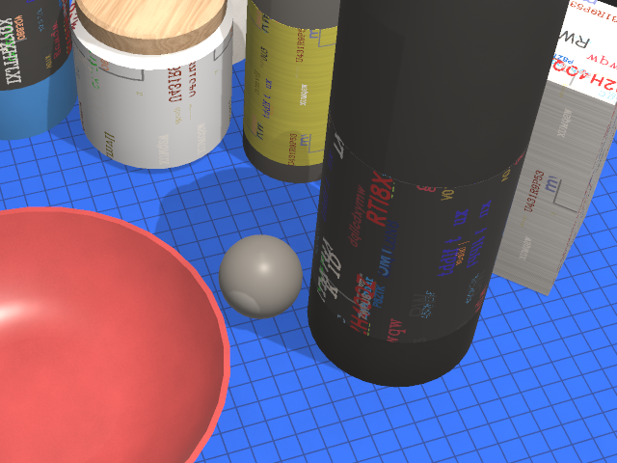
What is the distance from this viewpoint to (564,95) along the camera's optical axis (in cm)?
60.2

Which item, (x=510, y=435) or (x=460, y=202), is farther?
(x=510, y=435)

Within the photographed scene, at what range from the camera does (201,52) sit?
686mm

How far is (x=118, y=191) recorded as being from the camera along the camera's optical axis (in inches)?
28.92

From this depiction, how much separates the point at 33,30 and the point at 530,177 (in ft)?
0.881

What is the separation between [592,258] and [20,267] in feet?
1.000

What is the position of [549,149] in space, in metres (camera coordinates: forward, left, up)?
(0.630, -0.114, 0.039)

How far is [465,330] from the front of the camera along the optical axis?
0.652 metres

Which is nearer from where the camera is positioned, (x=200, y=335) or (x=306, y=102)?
(x=200, y=335)

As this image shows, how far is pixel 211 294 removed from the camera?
2.110ft

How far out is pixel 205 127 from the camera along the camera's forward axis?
730mm

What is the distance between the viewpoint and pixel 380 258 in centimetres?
59.0

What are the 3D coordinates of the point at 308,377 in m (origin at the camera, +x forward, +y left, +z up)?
(0.668, 0.000, -0.073)

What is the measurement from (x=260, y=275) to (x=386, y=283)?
3.17 inches

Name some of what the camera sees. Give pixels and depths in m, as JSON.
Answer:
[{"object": "ball", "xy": [260, 276], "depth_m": 0.657}]

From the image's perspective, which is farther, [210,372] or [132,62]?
[132,62]

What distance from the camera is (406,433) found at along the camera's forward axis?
652mm

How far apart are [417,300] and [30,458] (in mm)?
196
